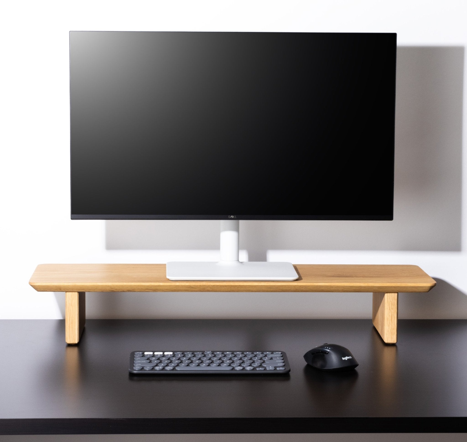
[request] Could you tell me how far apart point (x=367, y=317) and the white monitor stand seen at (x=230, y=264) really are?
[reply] around 0.35 m
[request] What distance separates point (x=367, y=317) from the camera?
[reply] around 1.77 m
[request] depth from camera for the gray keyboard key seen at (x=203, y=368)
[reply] around 1.40 m
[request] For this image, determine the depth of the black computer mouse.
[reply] around 1.42 m
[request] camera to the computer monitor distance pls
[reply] around 1.56 m
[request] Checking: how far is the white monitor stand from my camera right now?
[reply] around 1.62 m
